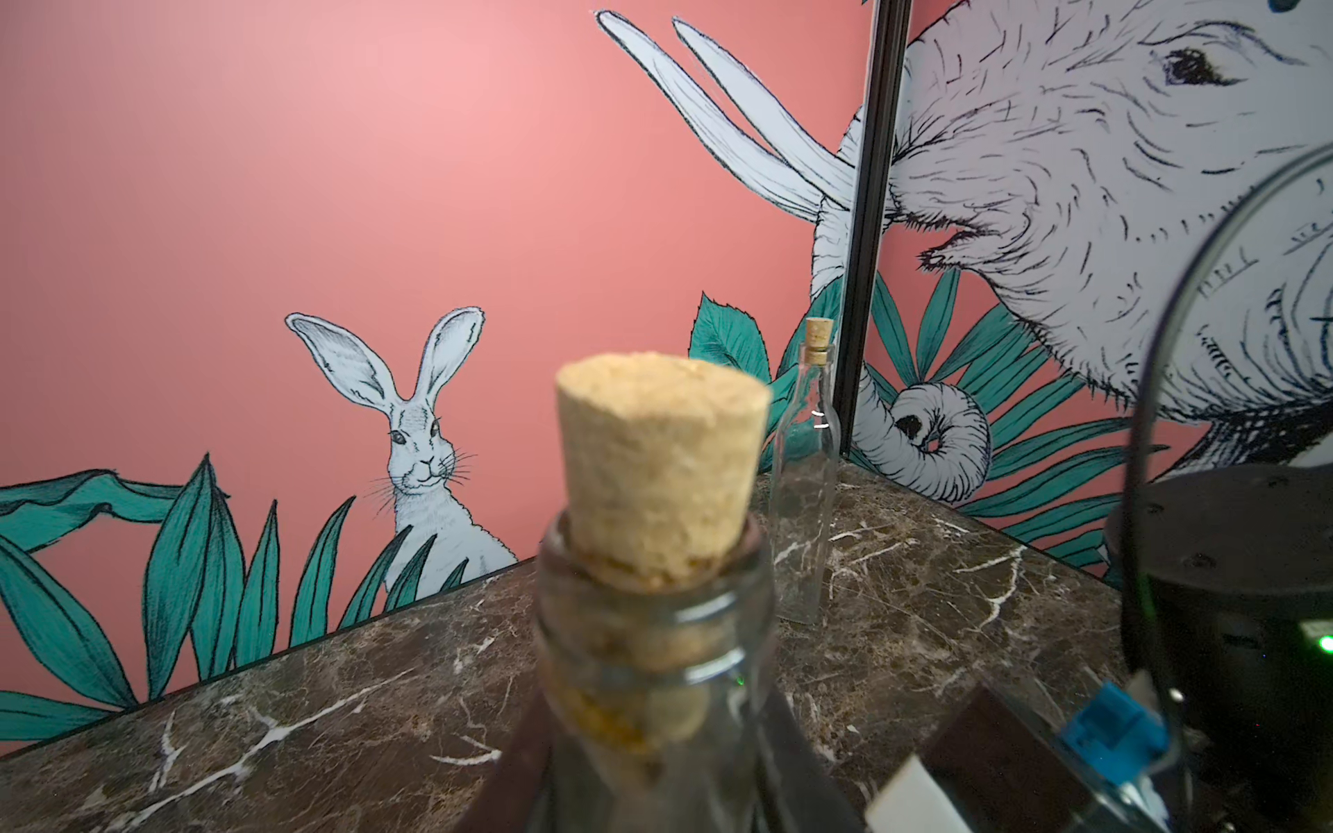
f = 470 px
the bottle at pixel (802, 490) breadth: 5.6cm.
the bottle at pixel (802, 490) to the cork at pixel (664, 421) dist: 38.8cm.
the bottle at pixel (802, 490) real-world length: 27.4cm.
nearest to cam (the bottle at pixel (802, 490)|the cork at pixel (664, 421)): The cork.
